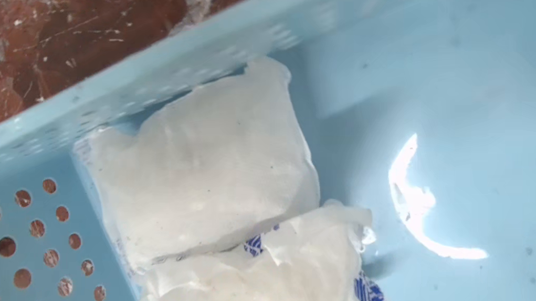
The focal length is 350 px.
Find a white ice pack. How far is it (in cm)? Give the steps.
Position in the image: (198, 182)
Edges: (103, 217), (299, 127)
Apparent span = sqrt((299 - 103)**2 + (217 - 127)**2) = 216 px
Real span ~ 9.3 cm
Distance from the camera = focal length * real span / apparent span = 350 * 9.3 / 216 = 15.1 cm
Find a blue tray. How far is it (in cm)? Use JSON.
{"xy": [527, 64], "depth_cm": 14.7}
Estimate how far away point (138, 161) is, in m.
0.147
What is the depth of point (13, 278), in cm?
15.4
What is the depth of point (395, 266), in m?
0.177
